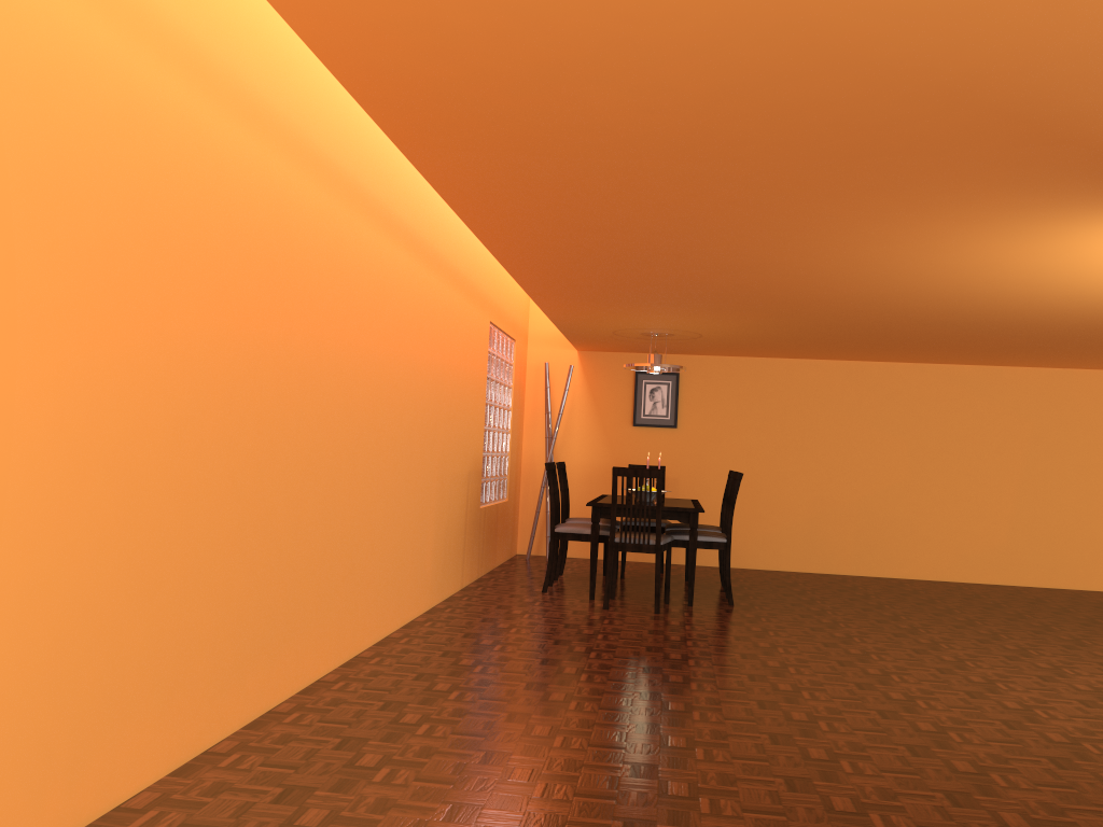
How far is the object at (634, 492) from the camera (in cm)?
620.3
